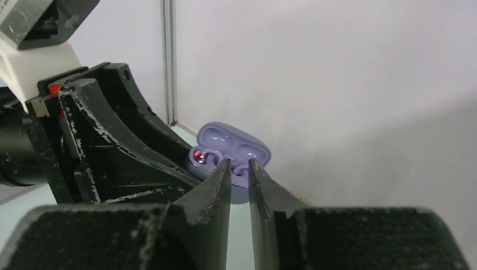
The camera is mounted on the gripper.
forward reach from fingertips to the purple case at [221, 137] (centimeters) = 3
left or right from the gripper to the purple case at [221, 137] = left
